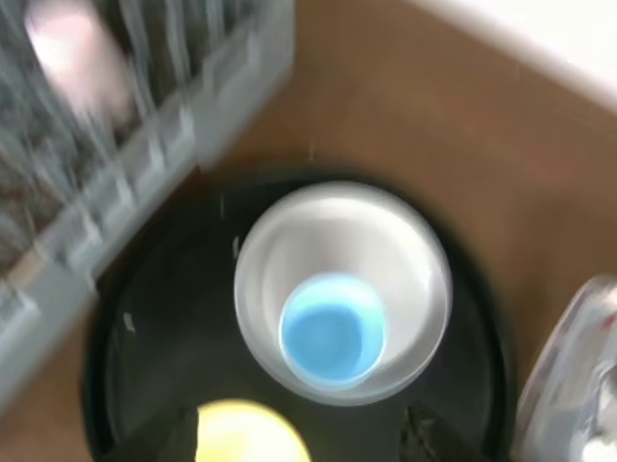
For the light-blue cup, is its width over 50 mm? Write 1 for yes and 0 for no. 1
